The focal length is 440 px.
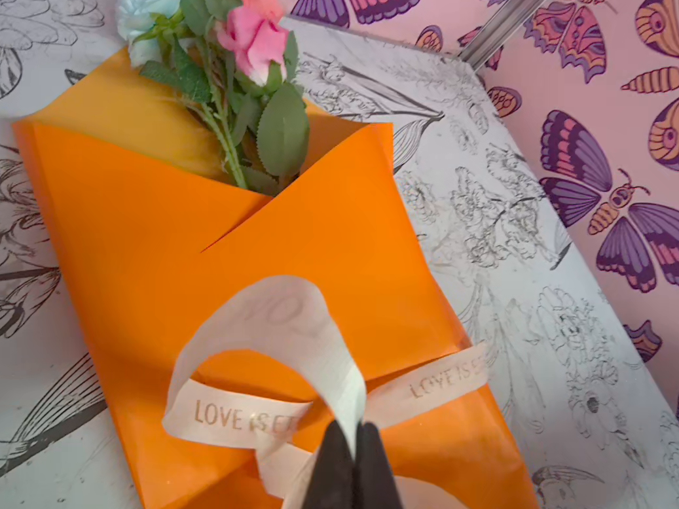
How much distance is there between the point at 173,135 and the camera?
0.35 m

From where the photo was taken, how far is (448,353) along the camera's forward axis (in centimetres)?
30.5

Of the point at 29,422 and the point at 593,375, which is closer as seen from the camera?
the point at 29,422

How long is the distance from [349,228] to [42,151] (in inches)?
7.29

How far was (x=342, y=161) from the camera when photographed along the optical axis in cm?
31.2

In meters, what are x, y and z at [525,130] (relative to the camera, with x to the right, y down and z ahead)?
(0.327, -0.207, 0.749)

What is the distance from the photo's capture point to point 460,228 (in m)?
0.52

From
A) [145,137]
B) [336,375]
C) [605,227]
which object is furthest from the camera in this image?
[605,227]

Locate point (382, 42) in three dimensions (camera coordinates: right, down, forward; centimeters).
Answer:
(6.2, -29.1, 61.2)

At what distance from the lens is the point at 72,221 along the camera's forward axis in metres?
0.25

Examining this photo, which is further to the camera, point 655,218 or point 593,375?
point 655,218

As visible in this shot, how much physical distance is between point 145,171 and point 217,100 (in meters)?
0.10

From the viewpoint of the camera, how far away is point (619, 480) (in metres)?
0.48

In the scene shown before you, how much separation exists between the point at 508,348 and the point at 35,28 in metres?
0.51

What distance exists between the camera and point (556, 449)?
17.55 inches

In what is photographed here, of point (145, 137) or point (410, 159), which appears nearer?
point (145, 137)

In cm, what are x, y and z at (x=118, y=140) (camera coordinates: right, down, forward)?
(-16.5, -8.1, 32.7)

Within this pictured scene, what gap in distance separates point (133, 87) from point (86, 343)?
0.20 m

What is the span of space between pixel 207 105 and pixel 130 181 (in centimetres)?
10.8

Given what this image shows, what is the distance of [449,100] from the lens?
64.8 centimetres

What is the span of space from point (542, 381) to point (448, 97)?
0.39 metres

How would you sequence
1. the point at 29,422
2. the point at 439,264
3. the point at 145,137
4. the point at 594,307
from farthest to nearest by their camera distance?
the point at 594,307, the point at 439,264, the point at 145,137, the point at 29,422

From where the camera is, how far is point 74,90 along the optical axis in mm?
327
